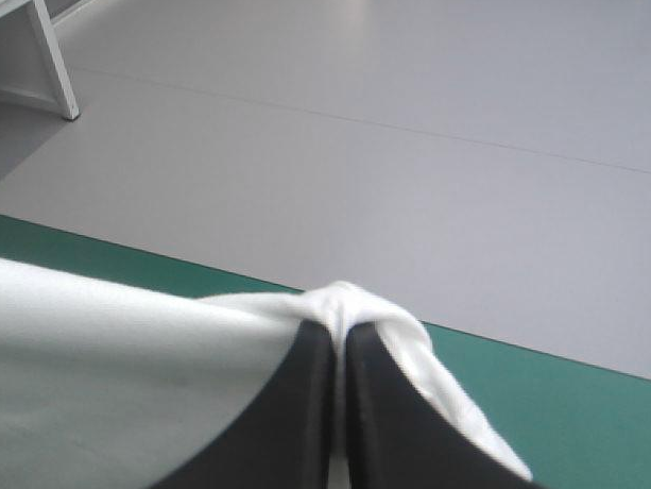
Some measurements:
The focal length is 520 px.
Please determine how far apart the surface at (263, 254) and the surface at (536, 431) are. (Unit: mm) 386 mm
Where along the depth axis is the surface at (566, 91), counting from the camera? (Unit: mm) 1065 mm
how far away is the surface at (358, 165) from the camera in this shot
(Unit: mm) 863 mm
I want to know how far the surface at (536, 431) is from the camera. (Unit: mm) 561 mm
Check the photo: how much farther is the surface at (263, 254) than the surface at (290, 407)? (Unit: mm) 634 mm
